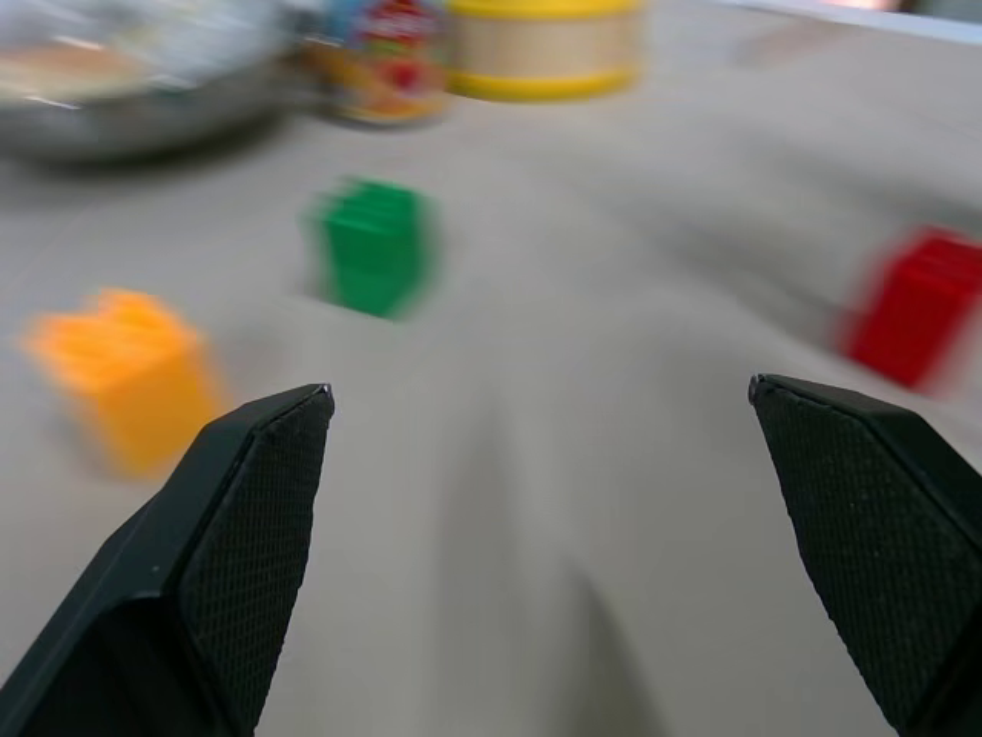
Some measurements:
Dragging a cursor across the photo from the left edge to the right edge, which would it pass first, the yellow cube at 128,361 or the green cube at 370,231?
Answer: the yellow cube
If the photo were rotated 90 degrees counterclockwise, would the yellow cube at 128,361 appear below or above the green cube at 370,231?
Answer: below
